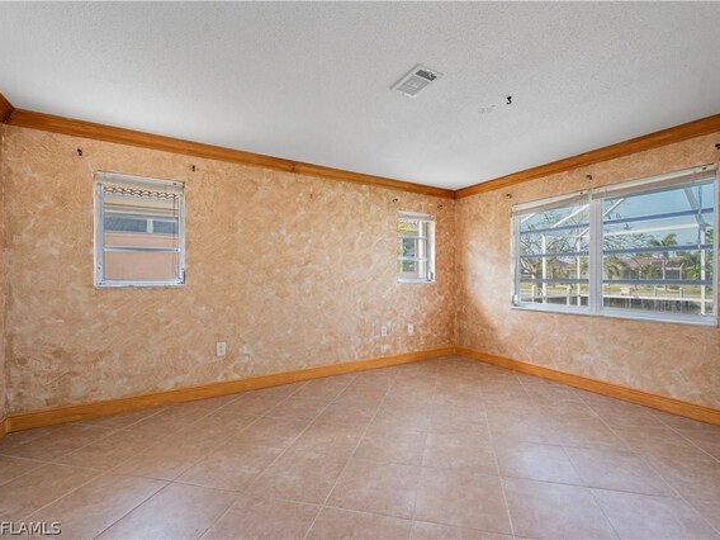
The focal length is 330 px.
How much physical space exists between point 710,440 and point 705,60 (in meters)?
2.72

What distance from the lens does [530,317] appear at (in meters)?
4.23

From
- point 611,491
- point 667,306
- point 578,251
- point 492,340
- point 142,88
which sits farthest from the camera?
point 492,340

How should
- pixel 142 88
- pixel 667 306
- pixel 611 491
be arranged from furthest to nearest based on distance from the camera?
pixel 667 306
pixel 142 88
pixel 611 491

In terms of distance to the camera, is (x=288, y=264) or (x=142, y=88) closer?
(x=142, y=88)

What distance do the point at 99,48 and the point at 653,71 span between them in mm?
3495

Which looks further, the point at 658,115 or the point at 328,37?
the point at 658,115

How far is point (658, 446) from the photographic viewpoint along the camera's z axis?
2349mm

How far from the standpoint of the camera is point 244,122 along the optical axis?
9.93 ft

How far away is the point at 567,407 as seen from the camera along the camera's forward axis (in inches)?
122

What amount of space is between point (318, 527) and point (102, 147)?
3555 mm

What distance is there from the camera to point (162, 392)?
3.34m

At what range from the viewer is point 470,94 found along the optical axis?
2.43 meters

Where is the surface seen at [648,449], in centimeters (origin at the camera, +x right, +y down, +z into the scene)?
(211, 131, 232)

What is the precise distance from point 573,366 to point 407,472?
269cm

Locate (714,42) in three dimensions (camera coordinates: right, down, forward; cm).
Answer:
(205, -132, 182)

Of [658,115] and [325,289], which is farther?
[325,289]

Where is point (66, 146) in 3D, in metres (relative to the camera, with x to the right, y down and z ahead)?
(-2.55, -1.08, 3.04)

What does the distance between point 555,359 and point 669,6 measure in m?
3.44

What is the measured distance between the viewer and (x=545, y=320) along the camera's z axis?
4.04 m

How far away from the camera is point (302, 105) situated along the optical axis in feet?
8.83

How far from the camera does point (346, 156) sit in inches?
151

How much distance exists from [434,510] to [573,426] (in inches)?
66.1
